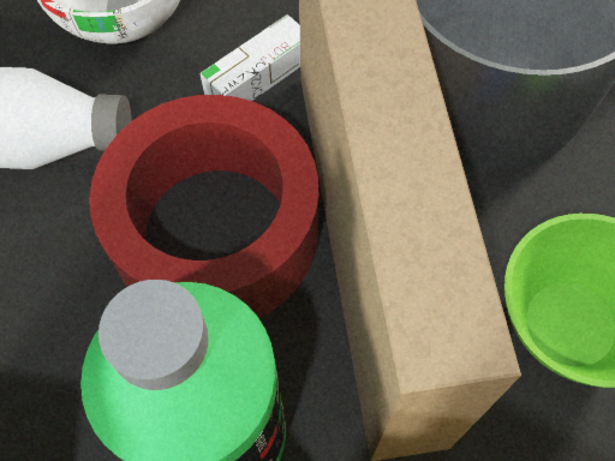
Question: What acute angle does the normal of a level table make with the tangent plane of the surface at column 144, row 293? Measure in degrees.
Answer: 90 degrees.

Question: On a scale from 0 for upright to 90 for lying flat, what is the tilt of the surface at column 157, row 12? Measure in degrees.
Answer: 8 degrees.

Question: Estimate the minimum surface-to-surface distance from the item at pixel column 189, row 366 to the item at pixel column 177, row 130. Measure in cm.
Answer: 1.9 centimetres.

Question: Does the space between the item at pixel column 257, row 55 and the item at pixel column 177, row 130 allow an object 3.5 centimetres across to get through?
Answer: No.

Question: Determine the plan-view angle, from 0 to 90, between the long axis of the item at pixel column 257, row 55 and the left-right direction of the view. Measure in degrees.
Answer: 41 degrees.

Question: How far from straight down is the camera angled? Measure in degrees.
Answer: 26 degrees.

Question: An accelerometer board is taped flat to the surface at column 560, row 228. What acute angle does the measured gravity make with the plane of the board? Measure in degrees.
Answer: 17 degrees.

